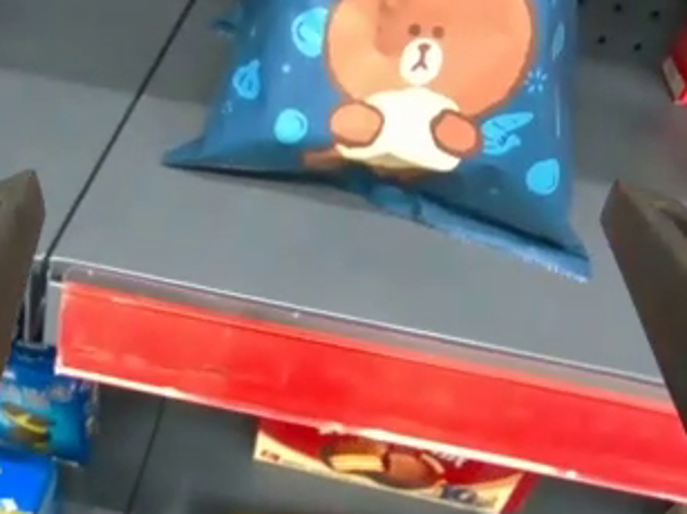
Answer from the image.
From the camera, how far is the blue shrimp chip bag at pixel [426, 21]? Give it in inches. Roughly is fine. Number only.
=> 12
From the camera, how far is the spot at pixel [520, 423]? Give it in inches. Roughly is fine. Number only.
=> 12
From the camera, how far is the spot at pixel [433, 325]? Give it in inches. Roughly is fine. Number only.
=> 13
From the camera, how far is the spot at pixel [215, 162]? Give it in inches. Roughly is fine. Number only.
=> 14
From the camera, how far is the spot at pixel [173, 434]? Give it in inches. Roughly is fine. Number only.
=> 28
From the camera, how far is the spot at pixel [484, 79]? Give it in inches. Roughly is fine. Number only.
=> 12
